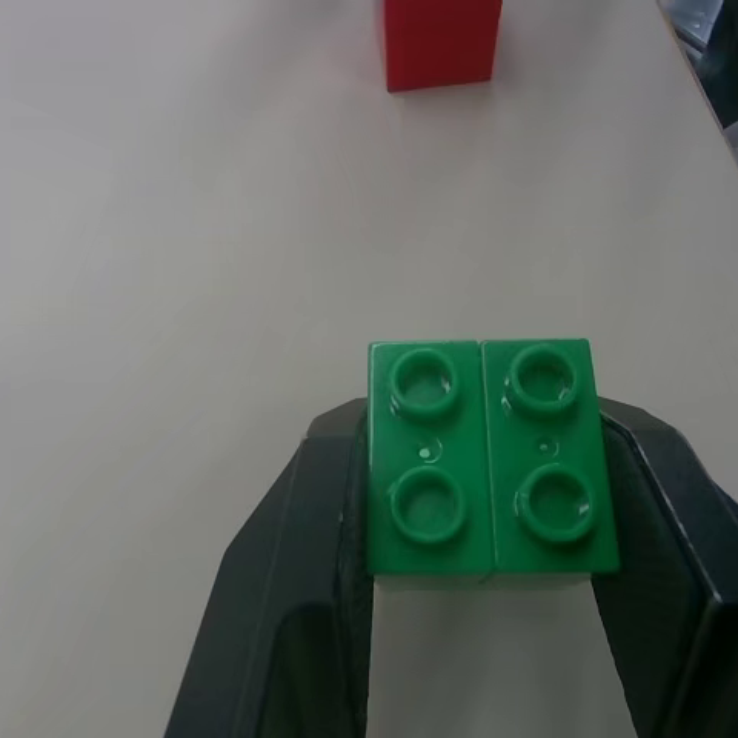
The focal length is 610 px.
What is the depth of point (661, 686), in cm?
6.6
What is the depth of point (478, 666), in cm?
8.7
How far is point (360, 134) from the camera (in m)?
0.161
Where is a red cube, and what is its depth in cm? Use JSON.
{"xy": [438, 40], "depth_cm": 15.7}
